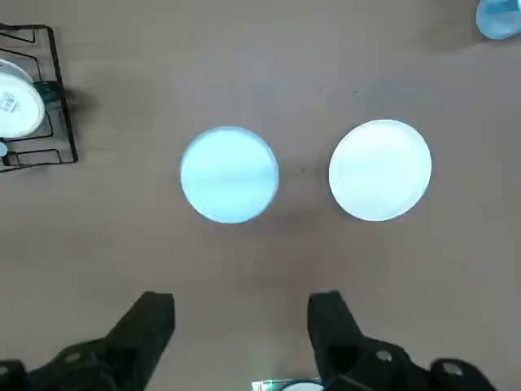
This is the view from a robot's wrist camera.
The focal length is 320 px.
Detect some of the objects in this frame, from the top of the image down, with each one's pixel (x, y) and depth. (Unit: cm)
- black wire dish rack: [32, 48], 53.2 cm
- white cup: [22, 107], 42.6 cm
- white plate: [380, 169], 58.0 cm
- white plate: [228, 174], 55.7 cm

